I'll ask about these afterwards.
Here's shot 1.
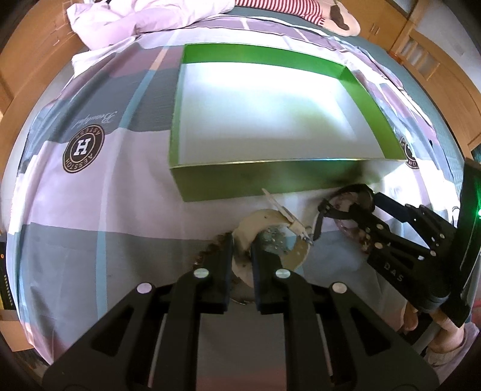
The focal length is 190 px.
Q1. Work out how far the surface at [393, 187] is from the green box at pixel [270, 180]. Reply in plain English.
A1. Just about 25 centimeters.

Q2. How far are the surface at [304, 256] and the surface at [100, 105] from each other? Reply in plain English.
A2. About 35 centimeters.

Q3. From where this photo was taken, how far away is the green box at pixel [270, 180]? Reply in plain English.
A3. Roughly 16 centimeters from the viewpoint.

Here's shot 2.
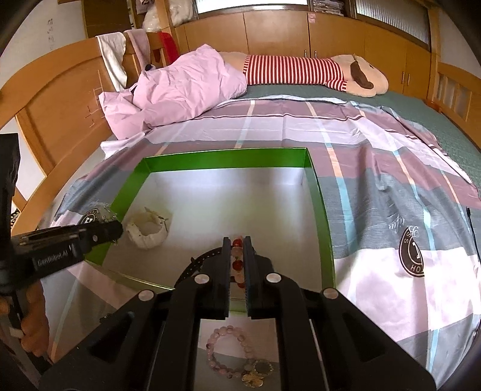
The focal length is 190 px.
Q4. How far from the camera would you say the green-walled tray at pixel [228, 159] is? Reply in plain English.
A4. Approximately 28 centimeters.

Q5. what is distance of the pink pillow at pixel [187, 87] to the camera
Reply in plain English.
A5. That's 53 centimeters.

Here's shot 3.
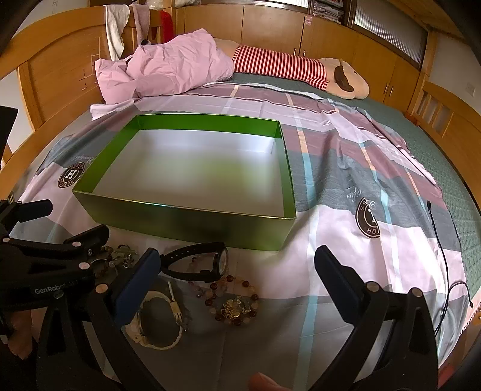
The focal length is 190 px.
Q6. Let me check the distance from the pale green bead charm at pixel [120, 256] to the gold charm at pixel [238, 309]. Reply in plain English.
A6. 15 centimeters or so.

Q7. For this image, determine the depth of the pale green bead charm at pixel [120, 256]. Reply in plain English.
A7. 18 centimeters from the camera.

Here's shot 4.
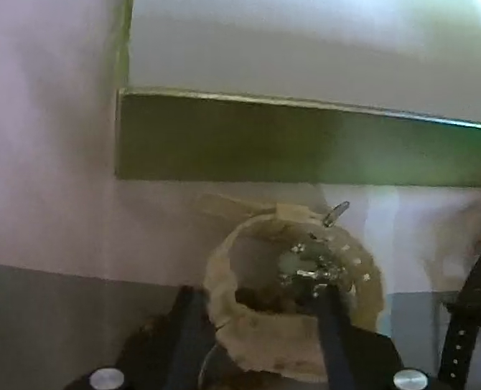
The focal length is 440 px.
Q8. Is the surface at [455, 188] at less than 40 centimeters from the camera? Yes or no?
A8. yes

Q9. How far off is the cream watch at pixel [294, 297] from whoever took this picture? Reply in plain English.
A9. Roughly 16 centimeters from the viewpoint.

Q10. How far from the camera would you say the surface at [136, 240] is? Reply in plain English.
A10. Roughly 16 centimeters from the viewpoint.

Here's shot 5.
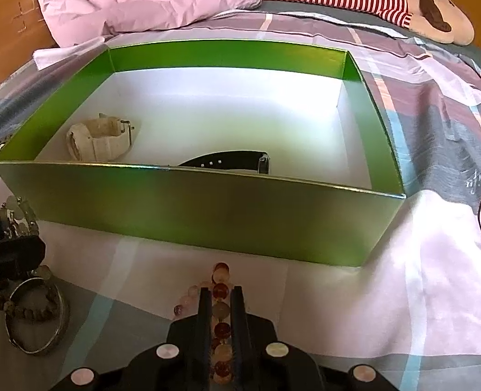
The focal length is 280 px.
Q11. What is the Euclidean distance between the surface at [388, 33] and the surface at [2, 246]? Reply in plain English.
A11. Just about 78 centimeters.

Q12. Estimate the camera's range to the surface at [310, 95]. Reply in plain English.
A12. Approximately 30 centimeters.

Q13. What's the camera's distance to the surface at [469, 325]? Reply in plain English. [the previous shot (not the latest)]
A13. About 17 centimeters from the camera.

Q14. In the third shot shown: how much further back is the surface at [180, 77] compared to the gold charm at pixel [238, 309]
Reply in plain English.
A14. 37 centimeters more distance.

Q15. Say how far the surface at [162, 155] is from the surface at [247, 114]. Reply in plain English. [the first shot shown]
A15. Close to 13 centimeters.

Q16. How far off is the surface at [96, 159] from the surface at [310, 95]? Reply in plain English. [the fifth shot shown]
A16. Best guess: 23 centimeters.

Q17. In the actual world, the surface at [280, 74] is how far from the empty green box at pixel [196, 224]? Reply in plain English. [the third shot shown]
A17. The distance is about 97 centimeters.

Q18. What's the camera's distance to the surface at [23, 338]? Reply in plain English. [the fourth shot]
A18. Maybe 14 centimeters.

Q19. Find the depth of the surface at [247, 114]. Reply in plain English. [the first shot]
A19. Roughly 24 centimeters.

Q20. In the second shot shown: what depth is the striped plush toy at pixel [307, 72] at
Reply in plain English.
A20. I'd say 73 centimeters.

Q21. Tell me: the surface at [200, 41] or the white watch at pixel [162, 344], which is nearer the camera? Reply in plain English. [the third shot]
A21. Going with the white watch at pixel [162, 344].

